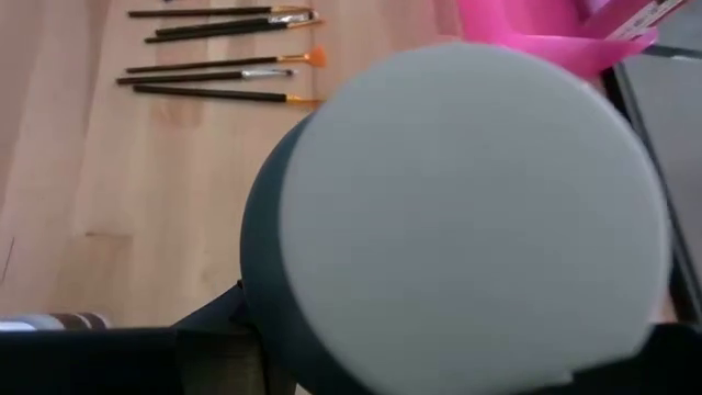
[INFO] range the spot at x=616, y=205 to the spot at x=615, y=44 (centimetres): 42
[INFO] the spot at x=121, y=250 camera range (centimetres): 26
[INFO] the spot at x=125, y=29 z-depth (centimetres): 32
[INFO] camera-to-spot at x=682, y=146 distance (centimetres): 41
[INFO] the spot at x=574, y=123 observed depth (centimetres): 5
